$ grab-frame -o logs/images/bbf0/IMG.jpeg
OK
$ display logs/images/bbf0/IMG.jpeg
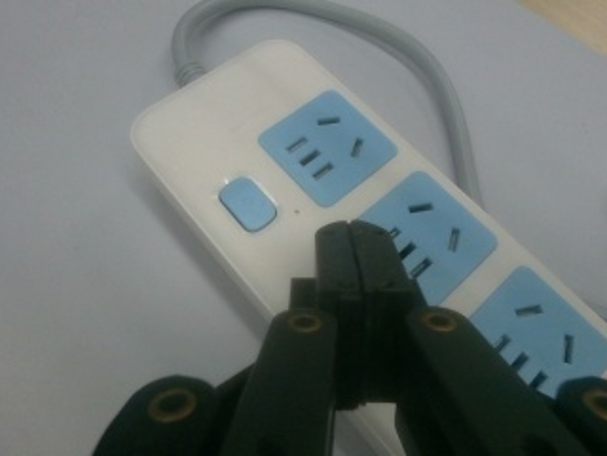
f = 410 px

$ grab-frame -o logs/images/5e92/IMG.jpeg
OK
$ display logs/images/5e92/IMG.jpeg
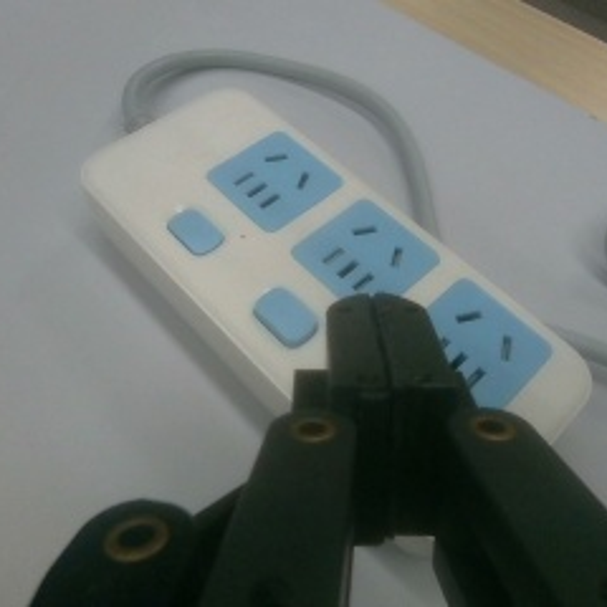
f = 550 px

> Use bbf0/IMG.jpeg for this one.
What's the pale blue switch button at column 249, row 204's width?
I'd estimate 1.2 cm.
